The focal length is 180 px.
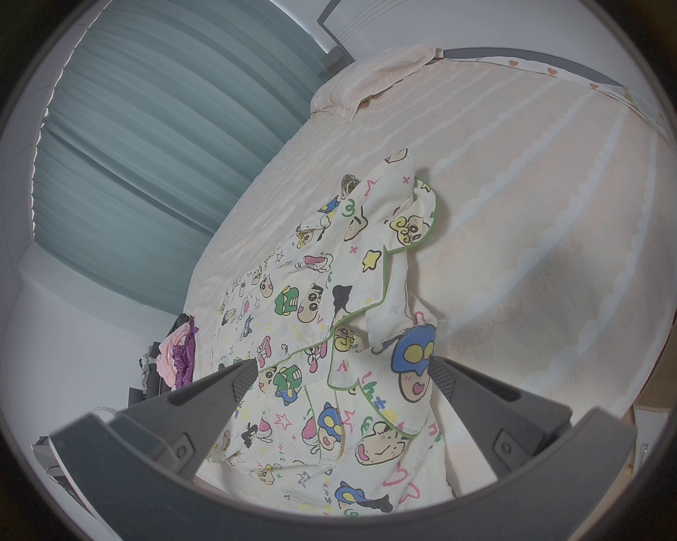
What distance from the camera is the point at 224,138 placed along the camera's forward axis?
1017mm

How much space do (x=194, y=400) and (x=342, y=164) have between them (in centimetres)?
40.9

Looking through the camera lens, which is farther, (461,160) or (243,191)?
(243,191)

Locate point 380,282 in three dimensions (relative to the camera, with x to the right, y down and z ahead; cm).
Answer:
(3.7, 1.0, 15.8)

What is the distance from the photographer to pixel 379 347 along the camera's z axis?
112 millimetres

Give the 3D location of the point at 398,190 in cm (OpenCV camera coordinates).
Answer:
(6.4, -8.5, 17.9)

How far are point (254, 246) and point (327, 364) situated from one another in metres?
0.402

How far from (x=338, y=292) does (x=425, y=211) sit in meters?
0.123

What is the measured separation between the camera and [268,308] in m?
0.286

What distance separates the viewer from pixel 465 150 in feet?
0.589

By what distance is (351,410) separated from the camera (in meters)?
0.150

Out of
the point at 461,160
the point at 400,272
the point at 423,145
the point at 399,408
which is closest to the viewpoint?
the point at 399,408

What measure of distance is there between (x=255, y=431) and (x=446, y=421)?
268 millimetres

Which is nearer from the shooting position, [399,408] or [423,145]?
[399,408]

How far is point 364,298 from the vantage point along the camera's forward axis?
0.525 ft

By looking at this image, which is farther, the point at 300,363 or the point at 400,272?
the point at 300,363

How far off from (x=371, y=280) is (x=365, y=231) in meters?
0.054

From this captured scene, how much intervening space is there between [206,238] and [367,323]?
189.4 centimetres

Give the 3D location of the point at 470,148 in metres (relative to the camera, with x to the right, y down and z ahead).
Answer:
(0.172, -0.159, 0.177)

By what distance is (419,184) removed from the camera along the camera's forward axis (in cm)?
17.8

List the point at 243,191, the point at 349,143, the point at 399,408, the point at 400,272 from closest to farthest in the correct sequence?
the point at 399,408
the point at 400,272
the point at 349,143
the point at 243,191

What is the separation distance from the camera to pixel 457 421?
9.7cm

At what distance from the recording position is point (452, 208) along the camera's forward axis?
0.169 m
